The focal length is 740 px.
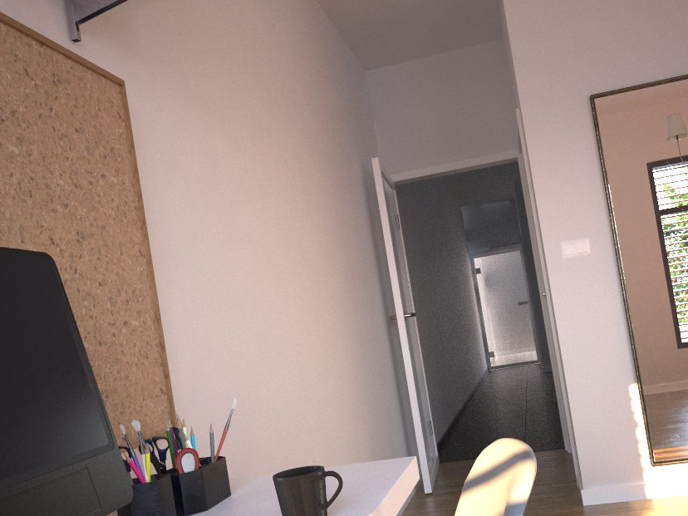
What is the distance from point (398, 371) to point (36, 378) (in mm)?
3792

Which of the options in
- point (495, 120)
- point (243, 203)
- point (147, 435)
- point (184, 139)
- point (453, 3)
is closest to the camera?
point (147, 435)

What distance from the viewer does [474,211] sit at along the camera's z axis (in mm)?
13084

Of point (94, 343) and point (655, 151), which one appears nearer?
point (94, 343)

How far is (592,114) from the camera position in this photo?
3.68m

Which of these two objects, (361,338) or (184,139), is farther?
(361,338)

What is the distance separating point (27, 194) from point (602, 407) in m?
3.02

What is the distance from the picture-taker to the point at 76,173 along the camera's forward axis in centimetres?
152

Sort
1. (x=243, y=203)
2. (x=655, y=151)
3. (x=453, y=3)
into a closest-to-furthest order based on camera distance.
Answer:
(x=243, y=203) < (x=655, y=151) < (x=453, y=3)

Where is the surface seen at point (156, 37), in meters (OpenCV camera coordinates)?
(-0.52, -0.61, 2.12)

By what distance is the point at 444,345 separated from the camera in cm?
729

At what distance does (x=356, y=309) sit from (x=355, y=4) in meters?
1.81

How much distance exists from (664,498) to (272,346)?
7.20ft

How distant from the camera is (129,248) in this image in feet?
5.43

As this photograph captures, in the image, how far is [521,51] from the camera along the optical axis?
379cm

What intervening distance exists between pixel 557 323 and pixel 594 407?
46cm

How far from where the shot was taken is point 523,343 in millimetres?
12750

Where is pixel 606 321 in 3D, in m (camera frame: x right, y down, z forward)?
(1.31, 0.32, 3.60)

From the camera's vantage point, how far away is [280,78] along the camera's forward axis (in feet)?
10.7

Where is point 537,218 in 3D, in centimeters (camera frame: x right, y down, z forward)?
(106, -21, 403)

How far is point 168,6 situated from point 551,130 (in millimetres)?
2151

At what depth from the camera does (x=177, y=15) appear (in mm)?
2298
